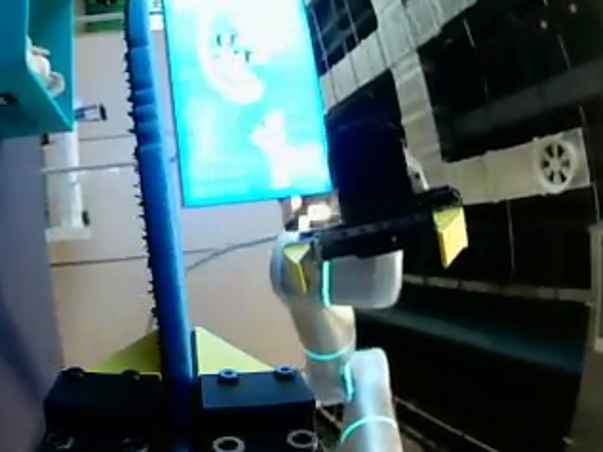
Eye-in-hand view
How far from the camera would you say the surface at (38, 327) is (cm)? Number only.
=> 71.3
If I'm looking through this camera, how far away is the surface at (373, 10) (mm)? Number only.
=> 5955
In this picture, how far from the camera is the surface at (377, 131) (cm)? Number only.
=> 33.2
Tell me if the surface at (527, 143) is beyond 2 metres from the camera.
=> Yes
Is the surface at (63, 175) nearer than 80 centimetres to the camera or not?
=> No
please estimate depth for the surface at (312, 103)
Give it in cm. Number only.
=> 167.0
